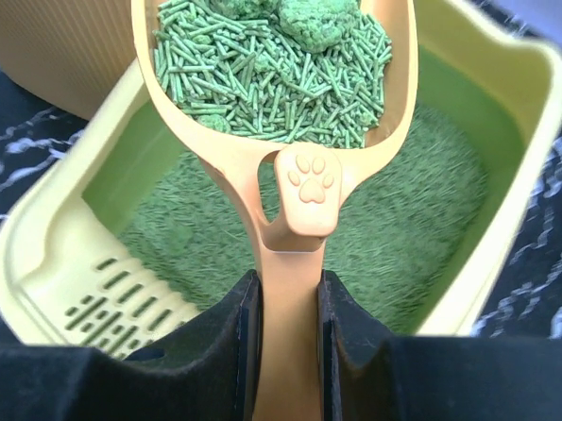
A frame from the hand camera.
The camera sees the scoop at a depth of 11.6 centimeters.
Laterally, the scoop lies away from the gripper tips by 1.0 centimeters right.
